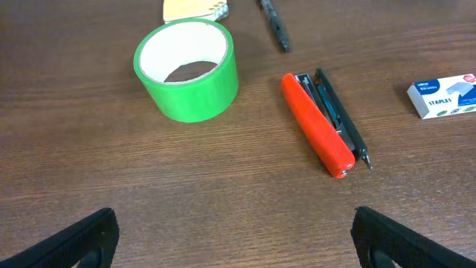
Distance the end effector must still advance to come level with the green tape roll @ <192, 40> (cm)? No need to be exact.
19
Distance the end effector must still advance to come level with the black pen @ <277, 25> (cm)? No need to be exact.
24
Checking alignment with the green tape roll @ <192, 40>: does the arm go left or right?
left
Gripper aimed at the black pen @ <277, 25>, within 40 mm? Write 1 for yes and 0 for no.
0
